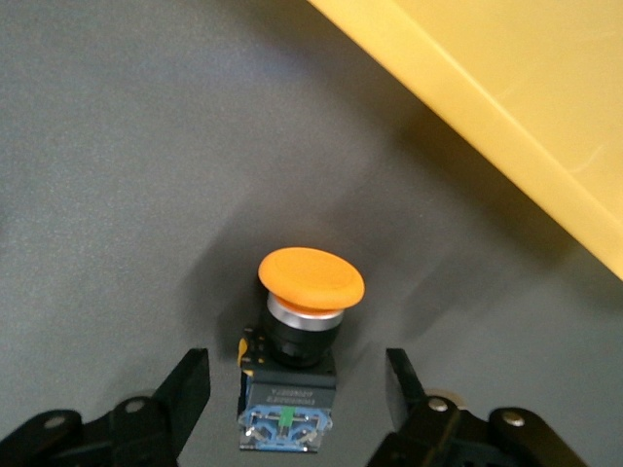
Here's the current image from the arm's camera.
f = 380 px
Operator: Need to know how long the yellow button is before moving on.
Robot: 39 millimetres
